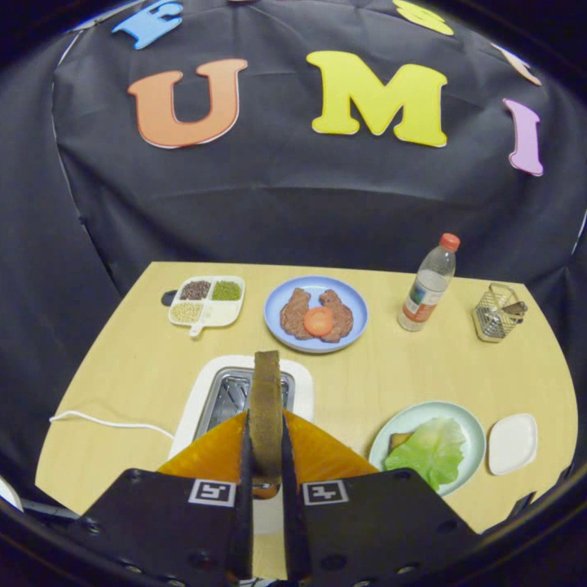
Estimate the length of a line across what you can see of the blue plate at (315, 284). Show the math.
Physical size ≈ 20.8 cm
Edges: (265, 314), (368, 314)
Size in the image = 368 - 265 = 103 px
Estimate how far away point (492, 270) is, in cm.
68.8
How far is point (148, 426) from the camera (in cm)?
34.3
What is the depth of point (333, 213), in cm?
66.4
